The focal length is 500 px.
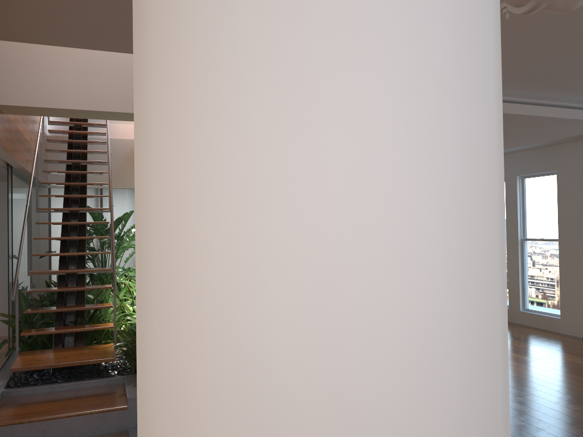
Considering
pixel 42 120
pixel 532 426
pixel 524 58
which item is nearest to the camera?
pixel 524 58

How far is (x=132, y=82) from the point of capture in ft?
14.1

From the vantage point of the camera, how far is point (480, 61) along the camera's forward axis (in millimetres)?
365

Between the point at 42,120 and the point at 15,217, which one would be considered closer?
the point at 15,217

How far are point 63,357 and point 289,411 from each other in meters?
4.45

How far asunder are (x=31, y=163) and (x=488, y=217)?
256 inches

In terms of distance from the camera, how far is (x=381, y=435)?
1.03 feet

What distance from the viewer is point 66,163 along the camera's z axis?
6.66 meters

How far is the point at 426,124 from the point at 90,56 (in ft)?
14.5

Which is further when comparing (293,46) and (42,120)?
(42,120)

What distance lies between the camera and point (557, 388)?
4.82m

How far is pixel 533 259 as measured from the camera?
306 inches

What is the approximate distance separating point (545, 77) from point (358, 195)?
421 cm

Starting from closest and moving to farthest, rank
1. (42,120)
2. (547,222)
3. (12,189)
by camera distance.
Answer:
(12,189) → (42,120) → (547,222)

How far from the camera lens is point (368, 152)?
1.04 ft

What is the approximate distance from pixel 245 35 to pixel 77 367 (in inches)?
186

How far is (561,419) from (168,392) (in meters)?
4.59

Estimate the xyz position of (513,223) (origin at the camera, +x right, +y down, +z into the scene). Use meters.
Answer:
(3.54, 0.09, 8.04)

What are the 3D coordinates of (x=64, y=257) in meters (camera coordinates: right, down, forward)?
(-2.45, 0.42, 5.43)

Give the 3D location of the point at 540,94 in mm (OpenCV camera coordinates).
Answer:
(2170, -1084, 4399)

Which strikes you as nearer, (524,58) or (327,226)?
(327,226)

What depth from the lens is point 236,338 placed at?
326 mm

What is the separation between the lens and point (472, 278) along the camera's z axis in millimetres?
351
